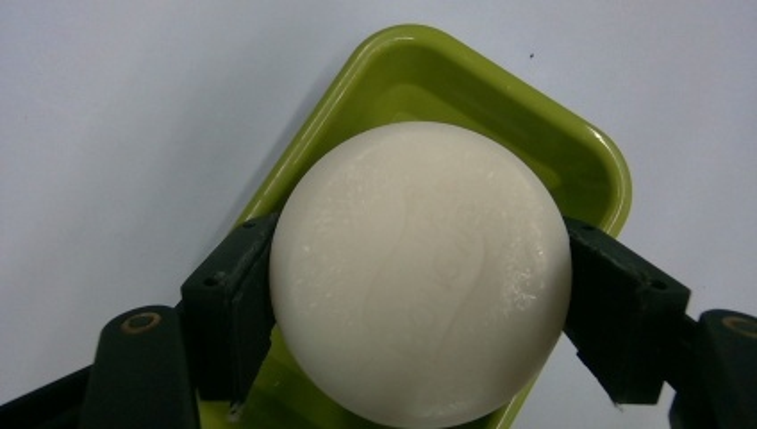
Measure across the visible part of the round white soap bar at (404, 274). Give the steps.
Physical size ≈ 6.2 cm
Edge pixels: (270, 274), (570, 274)
Size in the image = 570 - 270 = 300 px
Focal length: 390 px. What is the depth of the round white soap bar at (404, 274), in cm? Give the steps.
Distance from the camera = focal length * physical size / size in the image = 390 * 6.2 / 300 = 8.1 cm
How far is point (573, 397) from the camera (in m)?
0.142
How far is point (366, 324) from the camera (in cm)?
7.5
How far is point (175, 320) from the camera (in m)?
0.065
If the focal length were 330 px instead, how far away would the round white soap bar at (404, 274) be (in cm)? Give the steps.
Distance from the camera = focal length * physical size / size in the image = 330 * 6.2 / 300 = 6.8 cm
